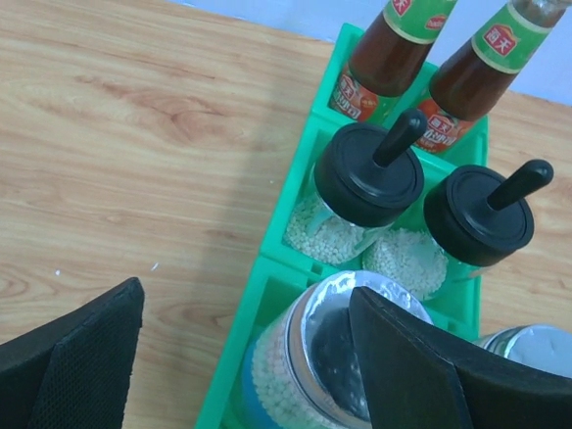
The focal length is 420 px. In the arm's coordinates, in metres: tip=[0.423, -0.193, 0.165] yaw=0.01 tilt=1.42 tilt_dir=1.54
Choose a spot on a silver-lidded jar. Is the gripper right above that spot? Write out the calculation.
Silver-lidded jar: pixel (541, 347)
Spot straight below the gripper: (190, 381)
Offset right in the picture ≈ 0.121 m
Offset up in the picture ≈ -0.011 m (measured in the arm's xy plane; from this camera angle, the point appears above the landing spot)
Picture right, in the arm's axes = (cos(yaw), sin(yaw)) = (cos(0.01), sin(0.01)) = (1.000, 0.010)
Picture up, in the arm's axes = (-sin(yaw), cos(yaw)) = (-0.010, 1.000)
Move = offset right × picture right + offset up × picture up = 0.121 × (1.000, 0.010) + (-0.011) × (-0.010, 1.000) = (0.121, -0.010) m
New position = tip + move = (0.423, -0.193) + (0.121, -0.010) = (0.544, -0.203) m
Distance to move = √(0.121² + (-0.010)²) = 0.121 m
Lined up (within 0.02 m)? 0.121 ≥ 0.02, so no
